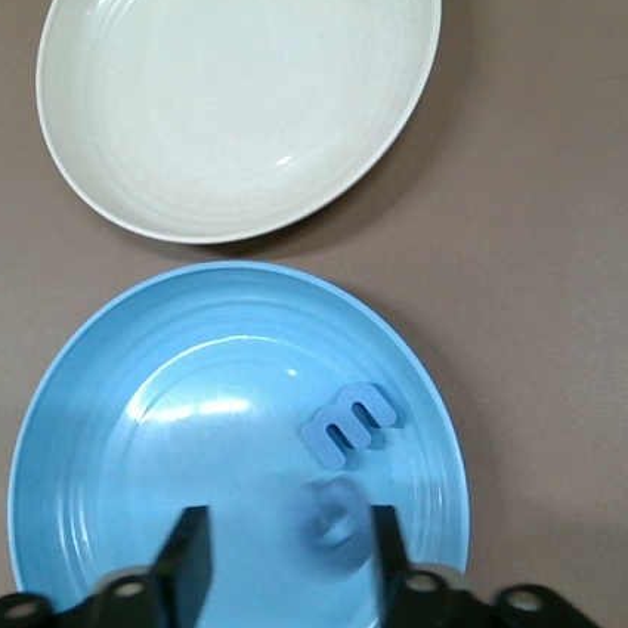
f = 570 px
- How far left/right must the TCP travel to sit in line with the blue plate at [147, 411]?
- 7.0cm left, approximately.
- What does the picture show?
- A black gripper is over a blue plate holding a blue letter m, with a blurred blue object near the gripper and an off-white plate nearby on a brownish surface.
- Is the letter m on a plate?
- Yes, the letter m is resting on a plate.
